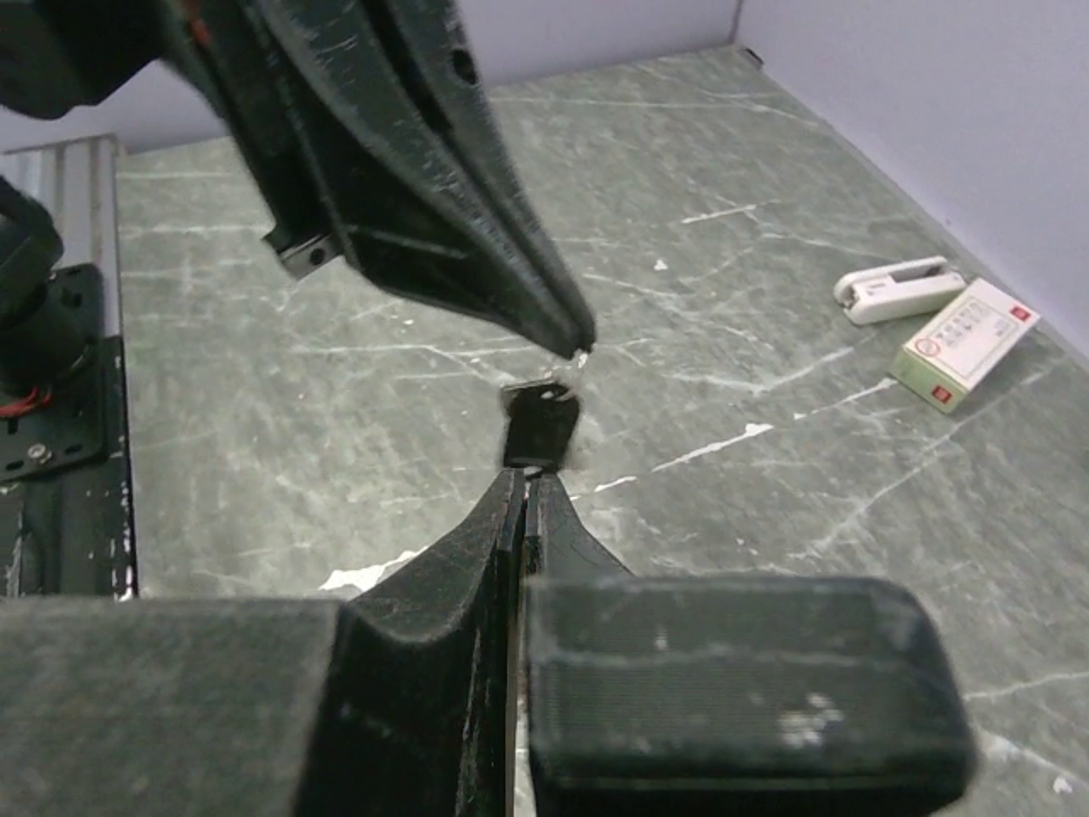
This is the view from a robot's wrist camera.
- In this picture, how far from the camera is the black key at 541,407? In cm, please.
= 20.5
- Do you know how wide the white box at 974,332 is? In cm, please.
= 5.6
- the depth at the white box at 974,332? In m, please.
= 0.503
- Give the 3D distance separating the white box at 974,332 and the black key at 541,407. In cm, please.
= 44.2
